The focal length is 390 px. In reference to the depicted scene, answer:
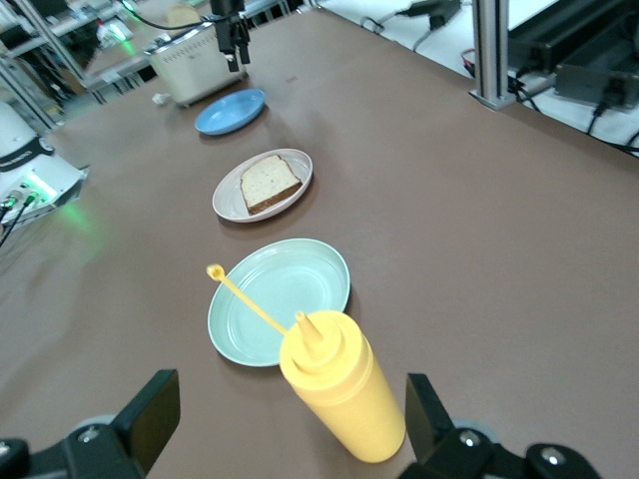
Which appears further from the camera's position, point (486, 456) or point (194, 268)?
point (194, 268)

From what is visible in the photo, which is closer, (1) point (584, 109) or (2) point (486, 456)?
(2) point (486, 456)

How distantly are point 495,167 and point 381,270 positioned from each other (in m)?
0.243

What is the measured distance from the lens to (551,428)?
0.328 m

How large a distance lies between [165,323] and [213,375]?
14.1 centimetres

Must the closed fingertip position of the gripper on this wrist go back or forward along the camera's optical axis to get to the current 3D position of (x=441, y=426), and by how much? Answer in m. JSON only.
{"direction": "back", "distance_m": 0.051}

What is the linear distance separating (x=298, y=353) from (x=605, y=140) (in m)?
0.550

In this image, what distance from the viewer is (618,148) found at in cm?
52.3

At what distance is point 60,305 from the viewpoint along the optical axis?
68.7 cm

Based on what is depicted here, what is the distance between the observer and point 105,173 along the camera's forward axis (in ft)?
3.450

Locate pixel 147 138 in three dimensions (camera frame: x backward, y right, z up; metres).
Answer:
(-1.129, -0.513, 0.303)

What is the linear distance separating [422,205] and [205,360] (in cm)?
37.1

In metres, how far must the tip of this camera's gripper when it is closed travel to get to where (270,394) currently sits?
0.299

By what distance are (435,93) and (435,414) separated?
772 millimetres

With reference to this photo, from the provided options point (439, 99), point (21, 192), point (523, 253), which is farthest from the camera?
point (21, 192)

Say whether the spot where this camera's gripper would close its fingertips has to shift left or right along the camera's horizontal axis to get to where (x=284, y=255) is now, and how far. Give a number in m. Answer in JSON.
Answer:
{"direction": "left", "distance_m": 0.044}

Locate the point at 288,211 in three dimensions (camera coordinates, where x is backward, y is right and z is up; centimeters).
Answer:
(-66.3, -5.8, 5.2)

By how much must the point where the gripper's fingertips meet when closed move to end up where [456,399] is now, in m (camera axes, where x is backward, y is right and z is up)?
(-0.205, 0.140, -0.093)

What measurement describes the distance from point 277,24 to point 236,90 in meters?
0.566

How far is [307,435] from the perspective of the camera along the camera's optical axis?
0.391 meters

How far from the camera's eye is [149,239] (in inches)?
29.31

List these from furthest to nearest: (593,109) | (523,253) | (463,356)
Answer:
1. (593,109)
2. (523,253)
3. (463,356)

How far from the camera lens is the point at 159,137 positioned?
110.2 centimetres

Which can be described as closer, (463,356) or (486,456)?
(486,456)

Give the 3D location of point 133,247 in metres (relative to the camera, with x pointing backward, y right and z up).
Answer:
(-0.743, -0.365, -0.013)

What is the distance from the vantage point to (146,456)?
121 mm

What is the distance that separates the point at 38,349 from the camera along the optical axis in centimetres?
62.3
